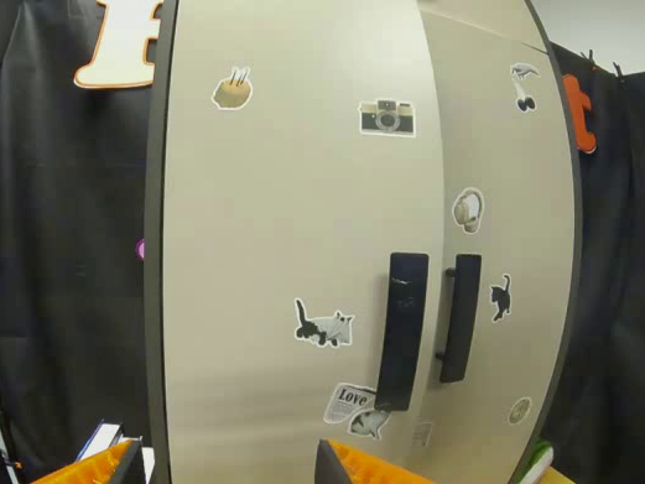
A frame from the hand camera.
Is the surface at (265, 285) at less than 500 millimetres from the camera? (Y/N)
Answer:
Y.
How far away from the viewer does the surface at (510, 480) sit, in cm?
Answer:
The depth is 45.2 centimetres.
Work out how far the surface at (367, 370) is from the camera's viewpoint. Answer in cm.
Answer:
It's 34.8 centimetres away.
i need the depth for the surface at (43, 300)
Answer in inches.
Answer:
Depth: 24.7 inches.
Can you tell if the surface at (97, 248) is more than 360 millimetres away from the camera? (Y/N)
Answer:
Y.
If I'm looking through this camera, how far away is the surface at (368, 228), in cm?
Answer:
The camera is 34.4 centimetres from the surface at (368, 228).
